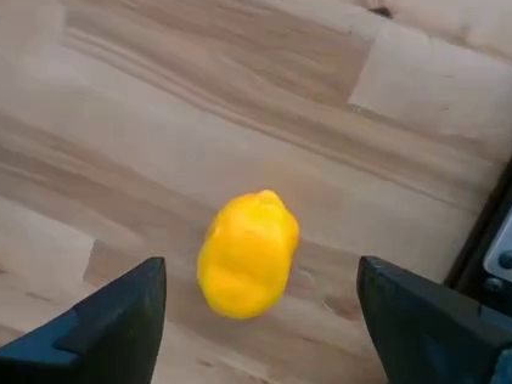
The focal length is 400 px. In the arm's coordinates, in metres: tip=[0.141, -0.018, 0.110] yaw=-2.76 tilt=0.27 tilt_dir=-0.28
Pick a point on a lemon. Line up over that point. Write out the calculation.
Lemon: pixel (249, 254)
Where the gripper would land: (296, 197)
Error right in the image ≈ -0.018 m
Error up in the image ≈ -0.020 m
Image right, in the arm's axes = (cos(yaw), sin(yaw)) = (cos(-2.76), sin(-2.76)) = (-0.928, -0.372)
Image up, in the arm's axes = (-sin(yaw), cos(yaw)) = (0.372, -0.928)
Move = error right × image right + error up × image up = -0.018 × (-0.928, -0.372) + (-0.020) × (0.372, -0.928) = (0.009, 0.025) m
Target = tip + move = (0.141, -0.018) + (0.009, 0.025) = (0.150, 0.007) m
Distance to move = √(0.009² + 0.025²) = 0.027 m
Already lined up (within 0.02 m)? 0.027 ≥ 0.02, so no
